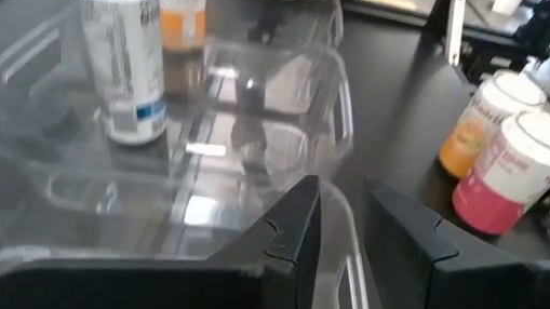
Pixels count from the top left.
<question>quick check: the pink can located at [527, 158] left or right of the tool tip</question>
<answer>right</answer>
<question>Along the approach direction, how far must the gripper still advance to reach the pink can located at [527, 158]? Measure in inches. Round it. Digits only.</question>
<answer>7</answer>
